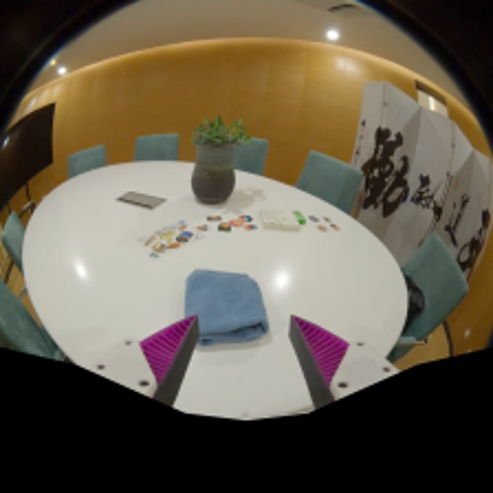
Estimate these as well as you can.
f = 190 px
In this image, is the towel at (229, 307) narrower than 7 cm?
no
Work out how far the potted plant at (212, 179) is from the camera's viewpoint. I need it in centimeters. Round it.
Roughly 76 cm.
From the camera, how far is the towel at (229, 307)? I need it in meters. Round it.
0.39 m from the camera.
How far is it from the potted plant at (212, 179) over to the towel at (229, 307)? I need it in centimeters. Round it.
Around 56 cm, point to point.
